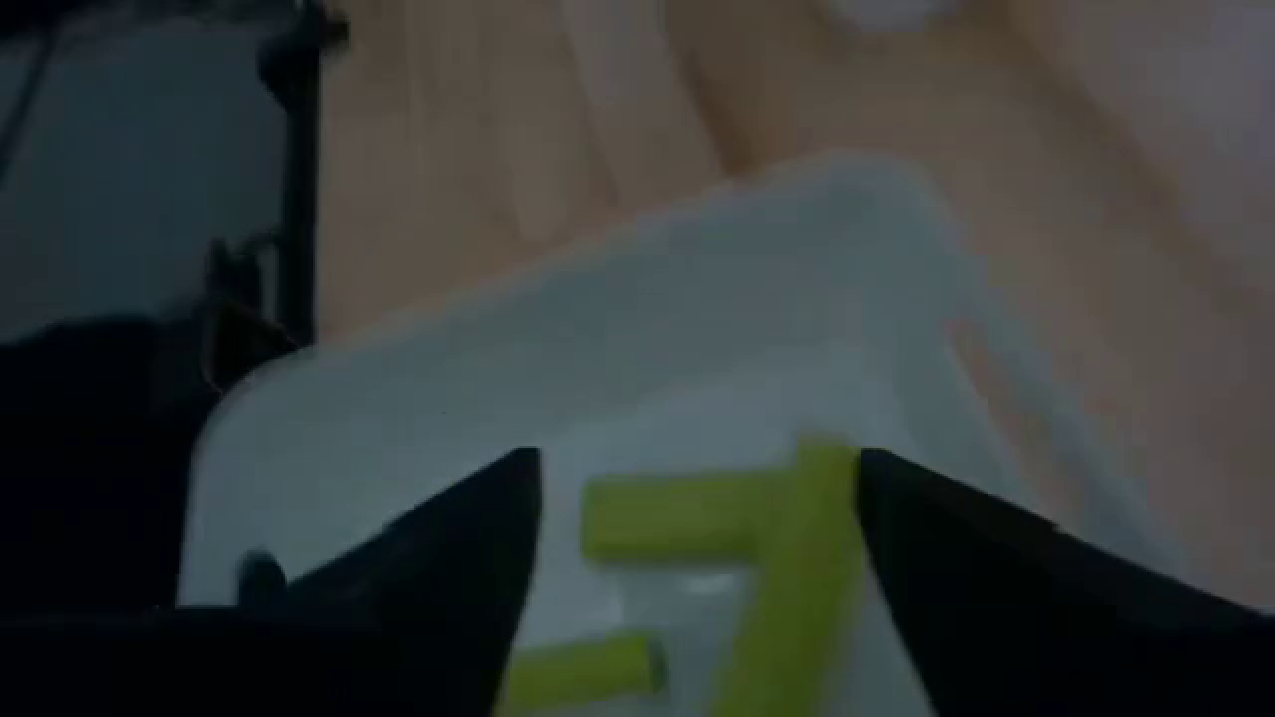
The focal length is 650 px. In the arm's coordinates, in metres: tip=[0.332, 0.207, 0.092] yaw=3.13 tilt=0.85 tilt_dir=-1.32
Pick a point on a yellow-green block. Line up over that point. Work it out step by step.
Yellow-green block: pixel (578, 674)
Spot straight below the gripper: (765, 555)
Gap right in the picture ~ -0.054 m
Gap up in the picture ~ -0.032 m
Picture right, in the arm's axes = (cos(yaw), sin(yaw)) = (cos(3.13), sin(3.13)) = (-1.000, 0.012)
Picture up, in the arm's axes = (-sin(yaw), cos(yaw)) = (-0.012, -1.000)
Move = gap right * picture right + gap up * picture up = -0.054 * (-1.000, 0.012) + (-0.032) * (-0.012, -1.000) = (0.054, 0.031) m
Target = tip + move = (0.332, 0.207) + (0.054, 0.031) = (0.386, 0.238) m
Distance to move = sqrt(0.054**2 + 0.031**2) = 0.062 m
Lined up to begin with (within 0.02 m)? 0.062 >= 0.02, so no
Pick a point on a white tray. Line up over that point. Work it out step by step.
White tray: pixel (742, 329)
Spot straight below the gripper: (765, 555)
Gap right in the picture ~ -0.002 m
Gap up in the picture ~ 0.069 m
Picture right, in the arm's axes = (cos(yaw), sin(yaw)) = (cos(3.13), sin(3.13)) = (-1.000, 0.012)
Picture up, in the arm's axes = (-sin(yaw), cos(yaw)) = (-0.012, -1.000)
Move = gap right * picture right + gap up * picture up = -0.002 * (-1.000, 0.012) + 0.069 * (-0.012, -1.000) = (0.001, -0.069) m
Target = tip + move = (0.332, 0.207) + (0.001, -0.069) = (0.333, 0.138) m
Distance to move = sqrt(0.001**2 + (-0.069)**2) = 0.069 m
Lined up to begin with (within 0.02 m)? 0.069 >= 0.02, so no
